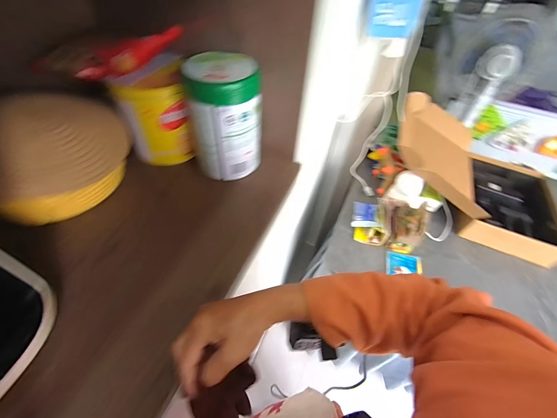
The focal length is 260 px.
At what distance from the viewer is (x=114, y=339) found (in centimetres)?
33.2

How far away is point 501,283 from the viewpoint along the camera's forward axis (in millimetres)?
709

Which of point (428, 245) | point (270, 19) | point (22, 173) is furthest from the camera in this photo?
point (428, 245)

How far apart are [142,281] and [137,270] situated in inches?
0.91

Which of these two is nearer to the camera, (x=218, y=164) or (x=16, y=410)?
(x=16, y=410)

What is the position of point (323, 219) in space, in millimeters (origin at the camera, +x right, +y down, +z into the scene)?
(241, 55, 1405)

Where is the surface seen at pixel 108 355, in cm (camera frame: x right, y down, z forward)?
(-20.9, 17.9, 32.1)

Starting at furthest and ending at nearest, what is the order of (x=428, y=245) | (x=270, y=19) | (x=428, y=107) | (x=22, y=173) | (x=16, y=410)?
(x=428, y=107) → (x=428, y=245) → (x=270, y=19) → (x=22, y=173) → (x=16, y=410)

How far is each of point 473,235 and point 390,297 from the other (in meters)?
0.754

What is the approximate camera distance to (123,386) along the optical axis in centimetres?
30.7

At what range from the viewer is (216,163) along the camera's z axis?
50.1 centimetres

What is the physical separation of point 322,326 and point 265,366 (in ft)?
3.546

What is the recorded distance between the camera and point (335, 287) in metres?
0.280

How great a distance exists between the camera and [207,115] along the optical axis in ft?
1.398

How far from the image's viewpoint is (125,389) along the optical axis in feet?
1.003

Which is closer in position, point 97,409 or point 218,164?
point 97,409

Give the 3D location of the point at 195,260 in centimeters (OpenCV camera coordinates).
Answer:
(-13.5, 8.4, 42.9)

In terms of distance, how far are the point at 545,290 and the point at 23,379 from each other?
117.1cm

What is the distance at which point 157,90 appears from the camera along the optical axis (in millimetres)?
448

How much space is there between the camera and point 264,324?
0.269m

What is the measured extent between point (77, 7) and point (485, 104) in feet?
6.366

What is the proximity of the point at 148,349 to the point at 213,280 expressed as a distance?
118 millimetres

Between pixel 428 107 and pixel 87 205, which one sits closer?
pixel 87 205
